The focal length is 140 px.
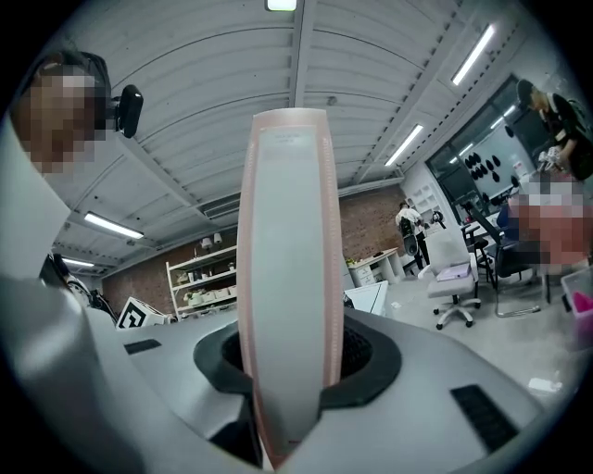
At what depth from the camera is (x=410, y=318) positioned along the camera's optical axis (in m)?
1.381

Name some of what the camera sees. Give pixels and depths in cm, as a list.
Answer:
- folder (287, 277): 6.5 cm

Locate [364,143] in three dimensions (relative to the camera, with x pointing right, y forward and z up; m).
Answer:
(1.426, 2.519, 1.947)

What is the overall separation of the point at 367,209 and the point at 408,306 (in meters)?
2.874

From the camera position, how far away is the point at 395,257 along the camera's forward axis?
9.611 ft

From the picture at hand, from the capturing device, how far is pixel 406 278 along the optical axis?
2754mm

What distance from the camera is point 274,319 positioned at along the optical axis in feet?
0.205

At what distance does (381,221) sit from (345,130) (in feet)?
9.134

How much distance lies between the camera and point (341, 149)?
2.543 m

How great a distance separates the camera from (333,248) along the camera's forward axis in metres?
0.069

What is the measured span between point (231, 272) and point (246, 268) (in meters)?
2.796

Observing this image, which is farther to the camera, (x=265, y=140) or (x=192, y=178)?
(x=192, y=178)

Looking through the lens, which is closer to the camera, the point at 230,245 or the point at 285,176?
the point at 285,176

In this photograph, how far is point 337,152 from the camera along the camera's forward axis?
2600 mm

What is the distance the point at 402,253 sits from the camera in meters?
3.586

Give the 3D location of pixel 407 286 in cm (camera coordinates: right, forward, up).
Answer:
(220.9, 231.4, -104.5)

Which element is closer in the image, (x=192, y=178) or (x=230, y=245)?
(x=192, y=178)

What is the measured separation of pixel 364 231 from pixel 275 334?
13.285 feet
